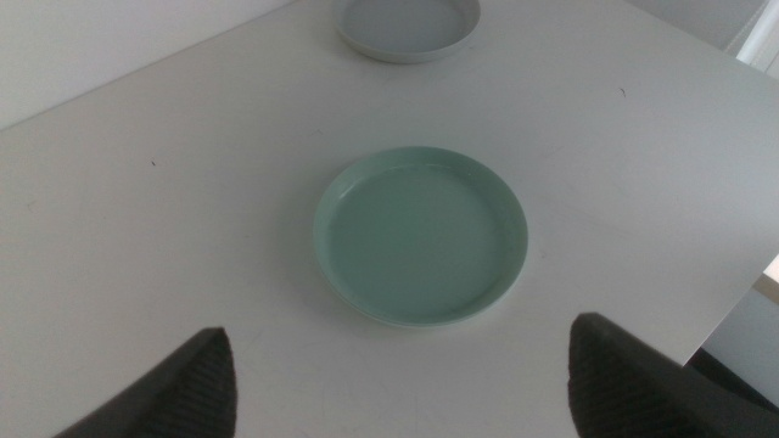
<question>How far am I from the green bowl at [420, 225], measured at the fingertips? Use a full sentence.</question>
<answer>From the fingertips, the distance to the green bowl at [420, 225] comes to 37.2cm.</answer>
